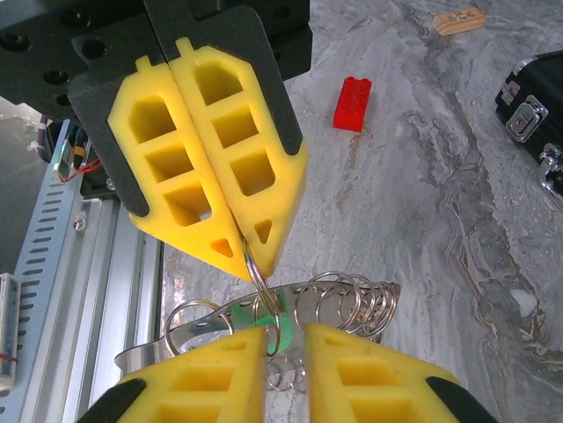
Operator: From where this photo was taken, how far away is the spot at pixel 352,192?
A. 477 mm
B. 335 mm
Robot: B
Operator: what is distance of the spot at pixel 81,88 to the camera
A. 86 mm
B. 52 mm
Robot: A
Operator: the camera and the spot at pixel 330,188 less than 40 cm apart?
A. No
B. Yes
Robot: B
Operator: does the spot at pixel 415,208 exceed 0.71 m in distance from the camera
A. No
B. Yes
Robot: A
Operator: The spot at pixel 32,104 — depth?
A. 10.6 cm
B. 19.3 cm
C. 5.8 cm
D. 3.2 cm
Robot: A
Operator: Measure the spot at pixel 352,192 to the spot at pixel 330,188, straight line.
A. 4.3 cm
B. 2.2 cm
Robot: B
